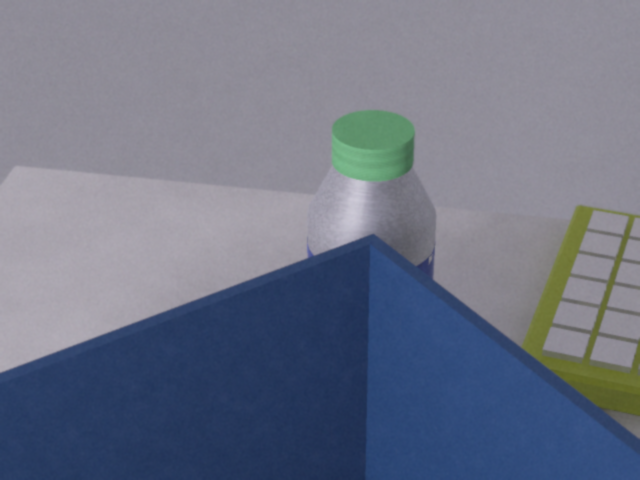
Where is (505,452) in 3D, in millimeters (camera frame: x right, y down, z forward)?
(54, 62, 418)

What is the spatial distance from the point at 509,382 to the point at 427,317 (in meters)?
0.04

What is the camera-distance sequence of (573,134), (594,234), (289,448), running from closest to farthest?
(289,448) → (594,234) → (573,134)

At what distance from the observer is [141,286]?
63.7 cm

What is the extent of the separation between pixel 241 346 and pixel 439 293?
6.3 cm

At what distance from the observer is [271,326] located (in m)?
0.44

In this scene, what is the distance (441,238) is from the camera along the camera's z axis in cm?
67.0

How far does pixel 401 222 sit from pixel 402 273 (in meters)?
0.08

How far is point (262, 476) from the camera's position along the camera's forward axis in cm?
46.9

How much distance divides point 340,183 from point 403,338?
0.291 ft

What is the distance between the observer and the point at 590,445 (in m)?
0.38

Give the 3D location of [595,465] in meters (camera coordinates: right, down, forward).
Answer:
(0.074, 0.060, 0.382)

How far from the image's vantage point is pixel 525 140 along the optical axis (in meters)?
2.16

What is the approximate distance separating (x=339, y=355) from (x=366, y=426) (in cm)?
3.7

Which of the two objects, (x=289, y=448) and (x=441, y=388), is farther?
(x=289, y=448)

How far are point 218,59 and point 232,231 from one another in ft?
5.75

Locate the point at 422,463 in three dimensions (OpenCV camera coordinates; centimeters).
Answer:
(3.3, 7.2, 46.3)

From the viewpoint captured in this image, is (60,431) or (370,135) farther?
(370,135)

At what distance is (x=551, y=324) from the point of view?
589mm

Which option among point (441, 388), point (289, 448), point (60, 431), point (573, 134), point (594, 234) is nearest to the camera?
point (60, 431)

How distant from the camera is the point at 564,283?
24.18 inches

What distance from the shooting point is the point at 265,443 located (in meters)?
0.46

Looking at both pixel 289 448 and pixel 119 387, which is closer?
pixel 119 387
